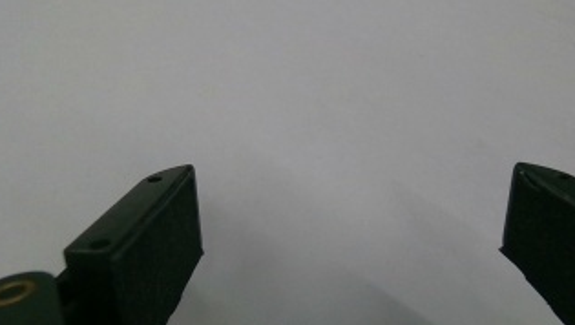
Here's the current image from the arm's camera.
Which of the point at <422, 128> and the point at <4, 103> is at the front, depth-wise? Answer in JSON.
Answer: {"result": "point at <4, 103>"}
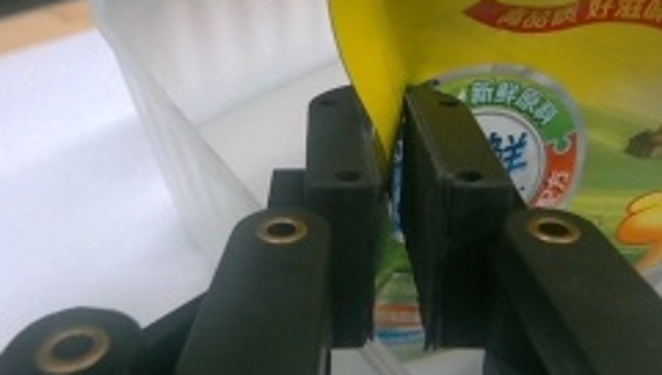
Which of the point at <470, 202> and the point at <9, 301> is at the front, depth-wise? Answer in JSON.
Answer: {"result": "point at <470, 202>"}
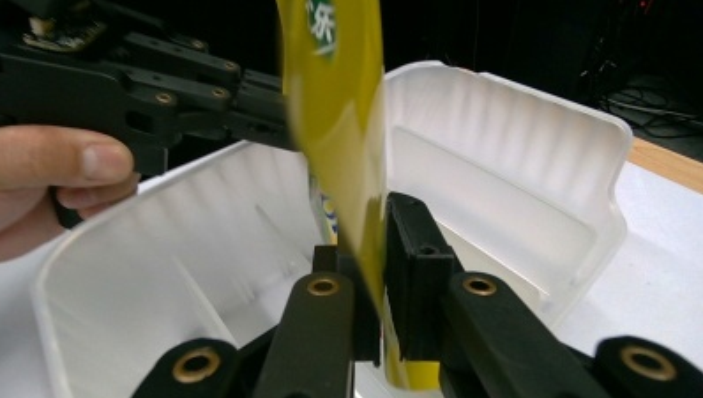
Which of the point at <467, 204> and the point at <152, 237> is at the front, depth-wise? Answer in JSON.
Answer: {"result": "point at <152, 237>"}
